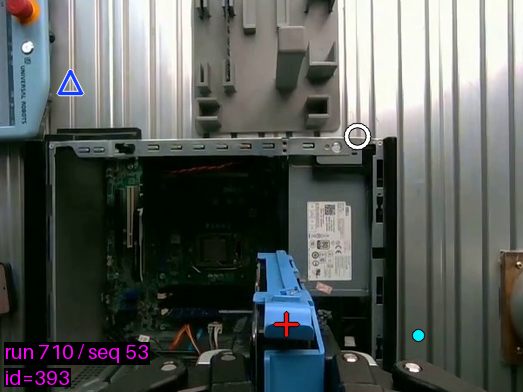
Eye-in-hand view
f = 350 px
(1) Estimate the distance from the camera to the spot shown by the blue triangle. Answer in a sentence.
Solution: Looking through the camera, the spot shown by the blue triangle is about 0.506 m away.
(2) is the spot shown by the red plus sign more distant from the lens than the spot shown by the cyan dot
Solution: nope
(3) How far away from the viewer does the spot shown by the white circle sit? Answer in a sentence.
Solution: In camera coordinates, the spot shown by the white circle has a depth of 0.492 m.
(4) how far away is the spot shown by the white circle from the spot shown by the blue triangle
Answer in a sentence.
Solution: Between the spot shown by the blue triangle and the spot shown by the white circle, the distance is 0.429 m.
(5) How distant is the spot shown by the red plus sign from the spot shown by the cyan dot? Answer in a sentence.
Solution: Measured in 3D, the distance from the spot shown by the cyan dot to the spot shown by the red plus sign is 0.453 m.
